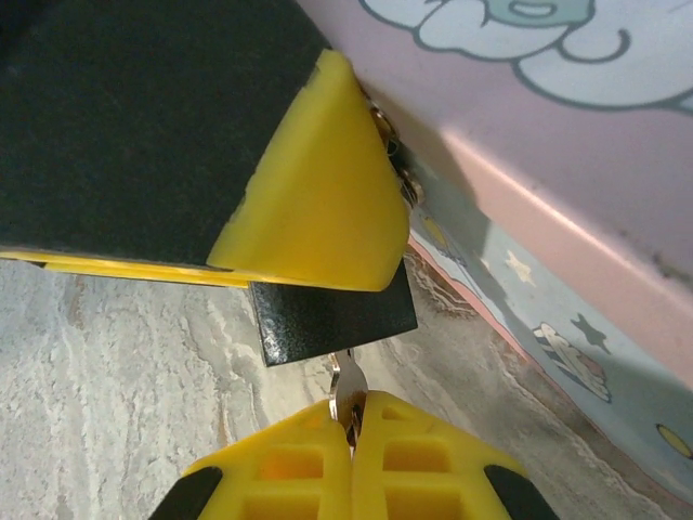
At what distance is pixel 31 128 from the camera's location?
0.047 m

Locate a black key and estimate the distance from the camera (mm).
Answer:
[331,314], 79 mm

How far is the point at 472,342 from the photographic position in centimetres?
11.1

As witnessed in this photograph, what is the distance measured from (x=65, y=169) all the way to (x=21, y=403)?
151 mm

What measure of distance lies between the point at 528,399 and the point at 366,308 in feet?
0.162

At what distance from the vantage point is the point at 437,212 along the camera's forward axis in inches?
3.17

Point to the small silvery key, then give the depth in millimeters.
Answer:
[348, 389], 88 millimeters

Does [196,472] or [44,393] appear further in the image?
[44,393]

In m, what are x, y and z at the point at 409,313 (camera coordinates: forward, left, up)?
(0.090, -0.013, -0.011)

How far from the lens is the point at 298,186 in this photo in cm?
5.9

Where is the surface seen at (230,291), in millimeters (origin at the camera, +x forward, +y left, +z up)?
(145, 41, -11)

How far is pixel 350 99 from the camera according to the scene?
62 millimetres

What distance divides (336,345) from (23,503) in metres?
0.131

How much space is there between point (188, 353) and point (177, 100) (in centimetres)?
10.5

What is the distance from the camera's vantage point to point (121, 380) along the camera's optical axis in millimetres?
144

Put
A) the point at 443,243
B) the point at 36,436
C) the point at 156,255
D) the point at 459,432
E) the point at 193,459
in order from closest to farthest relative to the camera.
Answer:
1. the point at 156,255
2. the point at 459,432
3. the point at 443,243
4. the point at 193,459
5. the point at 36,436

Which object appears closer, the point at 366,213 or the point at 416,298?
the point at 366,213

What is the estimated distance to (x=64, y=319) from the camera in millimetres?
167

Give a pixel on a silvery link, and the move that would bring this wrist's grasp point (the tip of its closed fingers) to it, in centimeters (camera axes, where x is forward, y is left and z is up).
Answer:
[410,189], offset (-1.0, -1.1, 4.9)

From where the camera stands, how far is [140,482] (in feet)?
0.406
